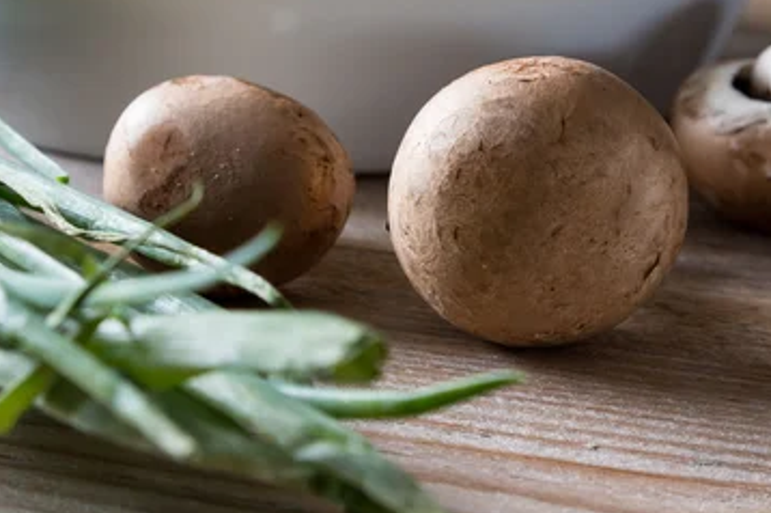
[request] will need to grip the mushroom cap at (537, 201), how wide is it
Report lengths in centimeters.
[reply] Around 5.5 cm, I'd say.
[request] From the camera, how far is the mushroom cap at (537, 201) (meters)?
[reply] It's 0.430 m away.
